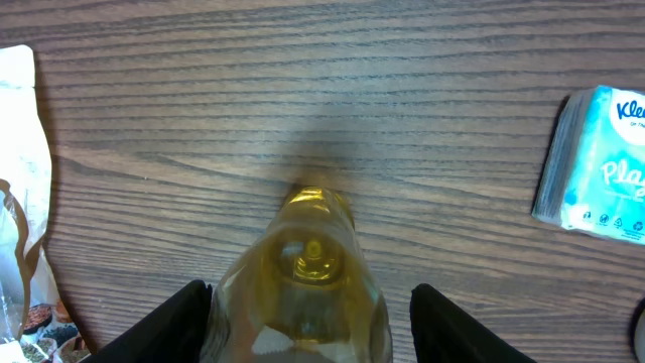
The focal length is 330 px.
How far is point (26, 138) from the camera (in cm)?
18.6
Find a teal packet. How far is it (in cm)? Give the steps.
Pixel: (590, 198)
Edge pixels: (587, 232), (614, 89)
Span in the image = sqrt((614 - 587)**2 + (232 - 89)**2) = 146 px
Physical span ~ 7.4 cm
Distance from the camera = focal length * physical span / span in the image = 330 * 7.4 / 146 = 16.7 cm
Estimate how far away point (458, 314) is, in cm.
7.3
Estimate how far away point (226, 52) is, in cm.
19.0
